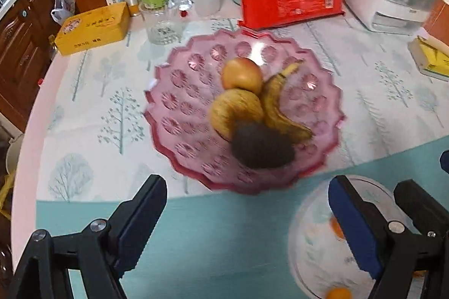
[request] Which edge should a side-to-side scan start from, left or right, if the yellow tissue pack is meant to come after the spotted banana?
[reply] left
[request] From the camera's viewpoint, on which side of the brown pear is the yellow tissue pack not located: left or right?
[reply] left
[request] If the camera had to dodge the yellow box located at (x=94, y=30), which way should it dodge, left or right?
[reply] right
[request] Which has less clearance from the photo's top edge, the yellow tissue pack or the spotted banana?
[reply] the yellow tissue pack
